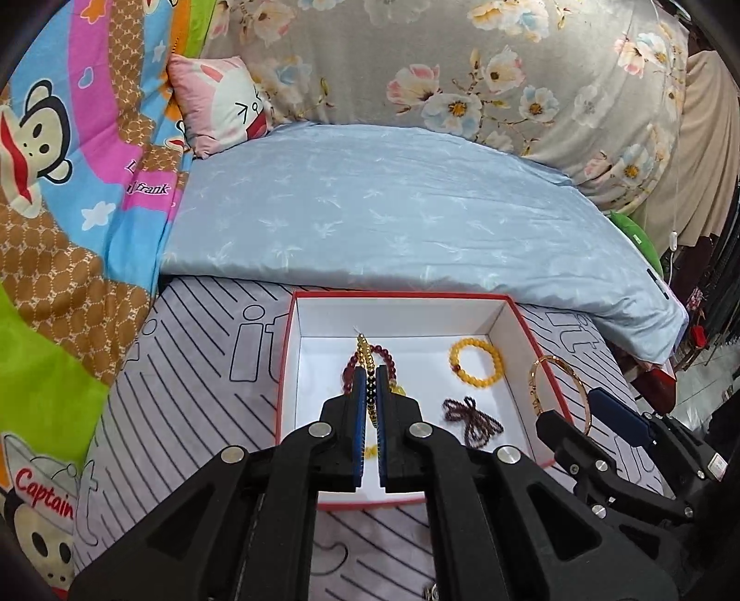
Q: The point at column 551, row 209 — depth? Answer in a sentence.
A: That's 64.3 centimetres.
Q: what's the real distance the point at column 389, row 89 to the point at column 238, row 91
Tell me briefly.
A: Approximately 50.0 centimetres.
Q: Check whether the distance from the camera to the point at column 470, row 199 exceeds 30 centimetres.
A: Yes.
